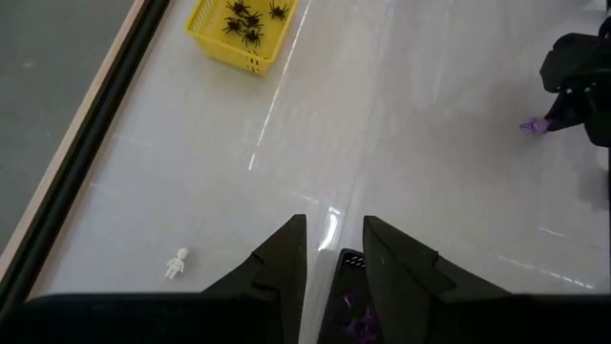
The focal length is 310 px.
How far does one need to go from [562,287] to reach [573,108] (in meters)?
0.251

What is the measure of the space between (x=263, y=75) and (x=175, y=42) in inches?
5.11

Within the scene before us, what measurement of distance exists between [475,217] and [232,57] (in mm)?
396

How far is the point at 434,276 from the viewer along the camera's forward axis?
0.065m

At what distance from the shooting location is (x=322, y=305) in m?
0.374

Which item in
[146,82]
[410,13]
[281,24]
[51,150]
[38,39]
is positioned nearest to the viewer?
[146,82]

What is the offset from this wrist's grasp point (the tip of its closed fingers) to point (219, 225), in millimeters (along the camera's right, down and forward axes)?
(-119, 42, 266)

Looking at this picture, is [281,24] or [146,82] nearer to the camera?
[146,82]

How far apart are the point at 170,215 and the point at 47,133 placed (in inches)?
45.36

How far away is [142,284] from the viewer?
0.347m

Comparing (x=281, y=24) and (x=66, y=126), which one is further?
(x=66, y=126)

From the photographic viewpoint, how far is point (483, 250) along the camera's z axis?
0.424 meters

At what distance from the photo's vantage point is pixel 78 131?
363mm

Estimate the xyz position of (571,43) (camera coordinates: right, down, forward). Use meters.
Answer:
(0.358, -0.179, 0.416)

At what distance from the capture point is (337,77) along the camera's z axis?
44.9 centimetres

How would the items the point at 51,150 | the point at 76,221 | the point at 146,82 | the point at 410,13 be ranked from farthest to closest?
the point at 51,150 > the point at 410,13 > the point at 146,82 > the point at 76,221

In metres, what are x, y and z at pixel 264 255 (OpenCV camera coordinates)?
(-0.010, 0.019, 0.074)

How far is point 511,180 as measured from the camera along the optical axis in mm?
457

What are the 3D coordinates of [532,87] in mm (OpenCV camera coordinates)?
(369, -145, 504)

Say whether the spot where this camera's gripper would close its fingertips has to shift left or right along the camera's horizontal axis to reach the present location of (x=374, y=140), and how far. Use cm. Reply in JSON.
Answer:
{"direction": "right", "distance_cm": 8.3}

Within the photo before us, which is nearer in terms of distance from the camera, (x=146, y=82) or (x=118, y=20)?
(x=146, y=82)

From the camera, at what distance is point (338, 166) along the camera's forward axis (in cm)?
41.7

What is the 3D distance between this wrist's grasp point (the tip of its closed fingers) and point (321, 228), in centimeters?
28.9

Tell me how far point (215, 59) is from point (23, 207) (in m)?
1.131

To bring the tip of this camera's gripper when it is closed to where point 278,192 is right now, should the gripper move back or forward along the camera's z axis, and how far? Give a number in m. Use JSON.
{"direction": "forward", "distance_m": 0.287}

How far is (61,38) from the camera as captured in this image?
1248 mm

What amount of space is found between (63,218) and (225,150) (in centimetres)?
19.7
